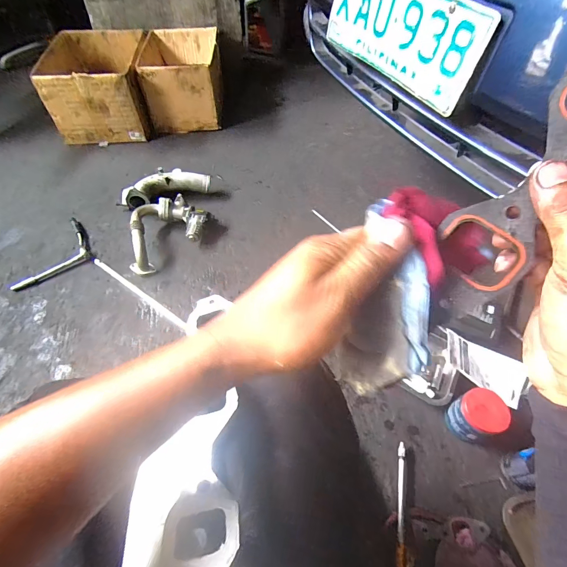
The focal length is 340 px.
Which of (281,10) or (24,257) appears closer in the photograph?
(24,257)

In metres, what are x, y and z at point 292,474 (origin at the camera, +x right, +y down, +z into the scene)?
(0.009, 0.182, 0.324)

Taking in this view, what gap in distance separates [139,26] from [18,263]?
111.6 cm

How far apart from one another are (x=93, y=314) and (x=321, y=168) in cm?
95.0

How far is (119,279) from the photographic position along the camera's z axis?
3.274ft

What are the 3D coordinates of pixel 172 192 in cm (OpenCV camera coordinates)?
(-37.6, -30.9, 114.7)

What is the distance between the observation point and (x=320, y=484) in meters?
0.33

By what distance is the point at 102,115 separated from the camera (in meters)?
1.29

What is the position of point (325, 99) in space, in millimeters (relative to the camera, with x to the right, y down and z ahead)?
(228, -991, 1825)

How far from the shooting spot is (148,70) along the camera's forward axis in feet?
4.04

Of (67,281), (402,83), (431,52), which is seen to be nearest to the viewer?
(431,52)

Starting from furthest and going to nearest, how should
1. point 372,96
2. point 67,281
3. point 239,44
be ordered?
1. point 239,44
2. point 67,281
3. point 372,96

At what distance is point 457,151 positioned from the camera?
0.66 m

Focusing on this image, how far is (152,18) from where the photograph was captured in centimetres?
139.5

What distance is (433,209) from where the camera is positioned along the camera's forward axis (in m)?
0.23

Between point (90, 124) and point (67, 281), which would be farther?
point (90, 124)

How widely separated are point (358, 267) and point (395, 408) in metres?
0.72

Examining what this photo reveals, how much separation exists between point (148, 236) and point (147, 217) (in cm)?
6.0

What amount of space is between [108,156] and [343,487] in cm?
145.3

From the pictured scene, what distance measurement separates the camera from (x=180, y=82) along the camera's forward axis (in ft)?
4.19

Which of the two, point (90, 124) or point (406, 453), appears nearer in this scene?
point (406, 453)

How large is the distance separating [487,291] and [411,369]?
72mm

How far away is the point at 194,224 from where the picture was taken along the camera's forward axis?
1048 millimetres
